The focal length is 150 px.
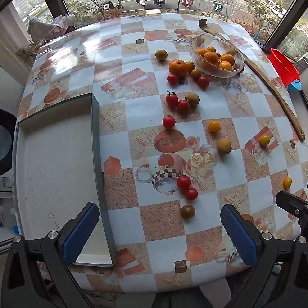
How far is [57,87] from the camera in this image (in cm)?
27.5

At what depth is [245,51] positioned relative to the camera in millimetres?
298

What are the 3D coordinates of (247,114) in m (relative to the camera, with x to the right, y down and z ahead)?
(0.195, -0.085, 0.253)

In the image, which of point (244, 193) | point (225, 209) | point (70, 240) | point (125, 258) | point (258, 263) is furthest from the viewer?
point (244, 193)

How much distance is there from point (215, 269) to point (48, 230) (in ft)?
1.075

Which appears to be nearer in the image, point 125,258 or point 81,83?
point 125,258

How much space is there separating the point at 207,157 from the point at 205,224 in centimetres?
11.4

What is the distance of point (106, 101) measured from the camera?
0.261 m

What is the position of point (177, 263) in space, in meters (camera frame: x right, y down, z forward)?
(0.038, 0.184, 0.194)

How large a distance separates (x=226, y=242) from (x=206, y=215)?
0.226ft

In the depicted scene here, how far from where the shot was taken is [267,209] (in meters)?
0.211

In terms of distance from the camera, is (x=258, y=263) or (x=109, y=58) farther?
(x=109, y=58)

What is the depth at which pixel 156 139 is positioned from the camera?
0.243 m

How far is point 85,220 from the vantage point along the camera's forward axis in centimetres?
8.6

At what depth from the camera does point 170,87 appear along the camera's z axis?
0.870 ft

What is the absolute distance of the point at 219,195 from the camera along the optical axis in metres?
0.222

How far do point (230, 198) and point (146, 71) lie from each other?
0.979 feet
